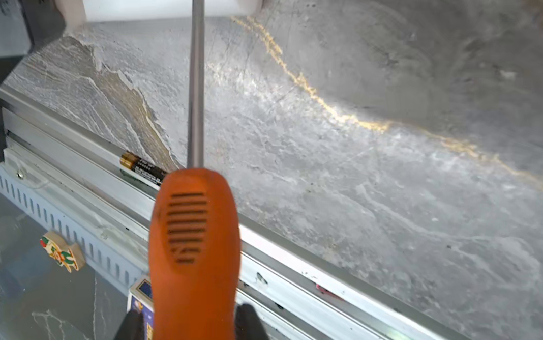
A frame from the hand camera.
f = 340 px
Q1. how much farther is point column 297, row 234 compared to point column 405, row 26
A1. It's 0.058 meters farther away.

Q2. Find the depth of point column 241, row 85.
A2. Approximately 0.173 meters.

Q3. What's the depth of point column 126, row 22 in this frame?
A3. About 0.181 meters.

